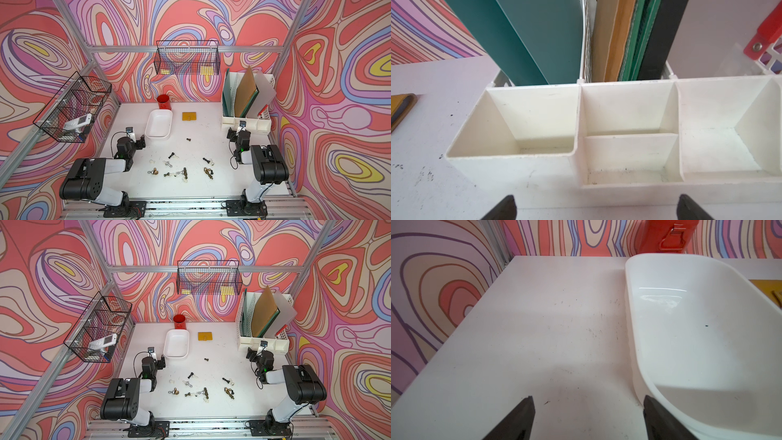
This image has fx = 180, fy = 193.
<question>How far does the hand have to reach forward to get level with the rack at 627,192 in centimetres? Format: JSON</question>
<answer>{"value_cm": 3.8}</answer>
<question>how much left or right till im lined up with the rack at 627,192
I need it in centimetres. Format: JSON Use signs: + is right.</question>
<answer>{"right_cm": 2.3}</answer>
